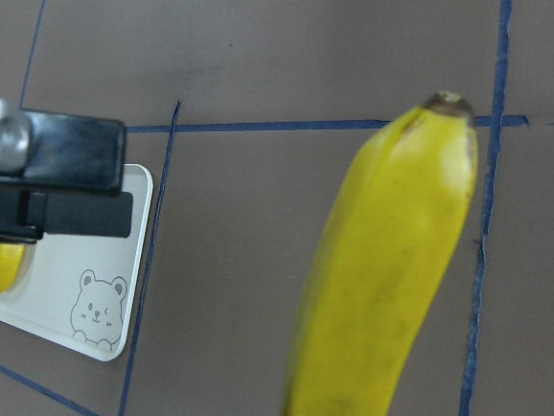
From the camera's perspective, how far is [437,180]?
0.100 metres

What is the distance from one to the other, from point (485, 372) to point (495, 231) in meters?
0.118

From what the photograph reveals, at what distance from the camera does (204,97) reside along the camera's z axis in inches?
23.02

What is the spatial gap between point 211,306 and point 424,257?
0.448m

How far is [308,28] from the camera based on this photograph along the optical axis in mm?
518

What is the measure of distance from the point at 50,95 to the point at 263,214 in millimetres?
507

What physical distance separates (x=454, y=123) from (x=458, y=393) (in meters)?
0.342

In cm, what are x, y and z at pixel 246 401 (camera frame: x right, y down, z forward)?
(-3.3, 20.9, 47.8)

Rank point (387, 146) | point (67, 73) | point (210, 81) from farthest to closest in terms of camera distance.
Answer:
1. point (67, 73)
2. point (210, 81)
3. point (387, 146)

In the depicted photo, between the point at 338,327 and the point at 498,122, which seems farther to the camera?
the point at 498,122

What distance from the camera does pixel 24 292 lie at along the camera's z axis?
0.714 m

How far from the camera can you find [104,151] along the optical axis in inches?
5.55

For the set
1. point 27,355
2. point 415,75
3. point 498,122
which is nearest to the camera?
point 498,122

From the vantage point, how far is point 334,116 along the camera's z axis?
48.1cm

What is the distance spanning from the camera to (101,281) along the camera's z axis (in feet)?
2.054

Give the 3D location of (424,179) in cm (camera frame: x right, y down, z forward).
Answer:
(3.4, -0.6, 10.1)

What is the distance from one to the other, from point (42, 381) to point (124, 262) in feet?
0.770

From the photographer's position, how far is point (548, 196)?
1.196 feet

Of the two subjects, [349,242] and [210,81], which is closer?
[349,242]

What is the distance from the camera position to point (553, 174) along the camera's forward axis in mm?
366

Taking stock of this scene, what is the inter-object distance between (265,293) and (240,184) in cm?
13.4

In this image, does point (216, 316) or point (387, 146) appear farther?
point (216, 316)

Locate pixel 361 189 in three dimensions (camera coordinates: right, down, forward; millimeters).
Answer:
(20, -4, 106)
